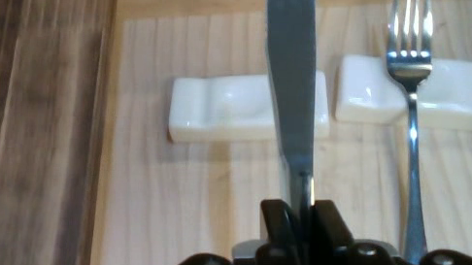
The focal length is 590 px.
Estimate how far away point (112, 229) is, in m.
0.389
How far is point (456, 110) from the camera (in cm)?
36.6
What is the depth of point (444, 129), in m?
0.380
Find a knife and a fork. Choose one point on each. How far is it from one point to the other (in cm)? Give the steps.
Knife: at (291, 20), depth ≈ 16.3 cm
Fork: at (410, 66), depth ≈ 37.4 cm
Offset across the image ≈ 11.0 cm
Depth offset = 37.4 - 16.3 = 21.1 cm
Total distance = √(offset across the image² + depth offset²) = √(11.0² + 21.1²) = 23.8 cm
